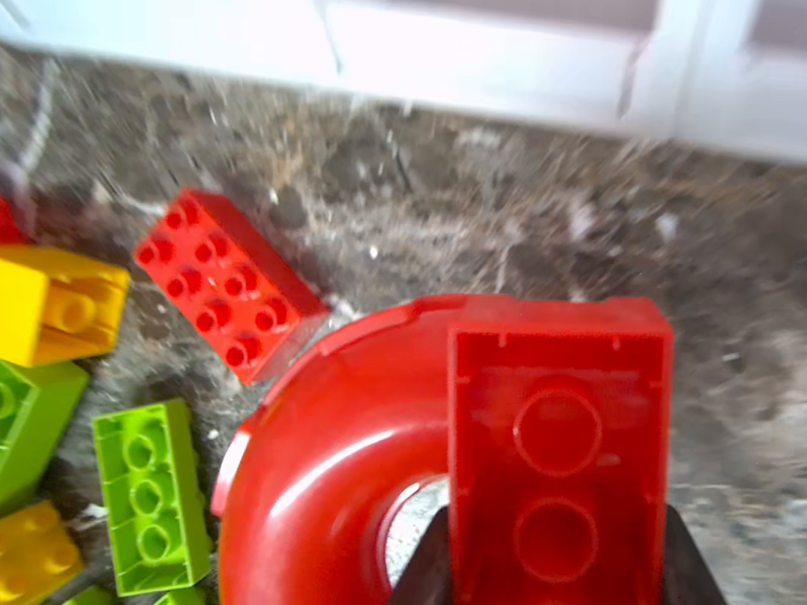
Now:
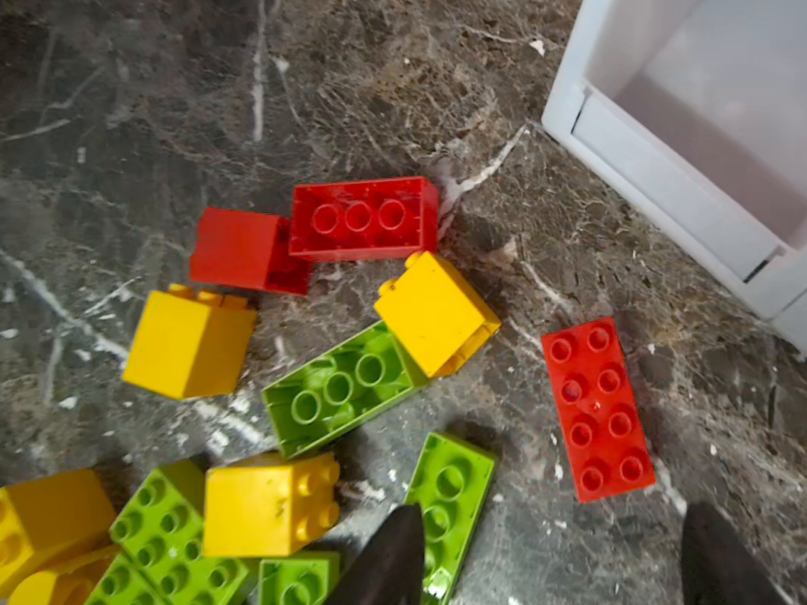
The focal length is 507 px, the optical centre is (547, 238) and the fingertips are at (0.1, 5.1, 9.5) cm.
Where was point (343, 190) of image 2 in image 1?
out of view
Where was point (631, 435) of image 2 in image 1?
[251, 289]
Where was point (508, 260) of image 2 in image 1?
[103, 206]
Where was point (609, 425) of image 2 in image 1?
[227, 294]
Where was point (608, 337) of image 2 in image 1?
[190, 212]
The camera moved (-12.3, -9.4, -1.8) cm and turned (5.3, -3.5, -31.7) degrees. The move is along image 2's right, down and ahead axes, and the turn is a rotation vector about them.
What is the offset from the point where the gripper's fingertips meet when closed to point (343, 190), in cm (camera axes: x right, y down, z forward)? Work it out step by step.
Same point in image 1: out of view, so can't triangulate
Depth ≈ 23.7 cm
Right of the camera ≈ -9.6 cm
Down from the camera ≈ -2.1 cm
Offset = (right, down, depth) − fingertips = (-9.6, -2.1, 23.7) − (0.1, 5.1, 9.5) = (-9.7, -7.2, 14.2) cm
Would the fingertips close on that exact spot? no
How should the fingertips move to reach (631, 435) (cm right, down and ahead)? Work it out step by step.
Same point in image 1: (251, 289)
Lens distortion: small
With the camera's turn undone = (251, 289) rotated by (-5.3, 3.5, 31.7) degrees = (294, 182)
Shift in x = 294 − 631 = -337 px
Pixels from centre = 294 − 547 = -253 px
Depth = (focal length × move right − pixels from centre × move ahead) ÷ shift = (507 × (-12.3) − (-253) × (-1.8)) ÷ (-337) = (-6236.1 − 455.4) ÷ (-337) = -6691.5 ÷ (-337) = 19.9 cm
Right of the camera ≈ 3.3 cm
Down from the camera ≈ 7.2 cm
Offset = (right, down, depth) − fingertips = (3.3, 7.2, 19.9) − (0.1, 5.1, 9.5) = (3.2, 2.1, 10.4) cm
Would the fingertips close on that exact spot? no
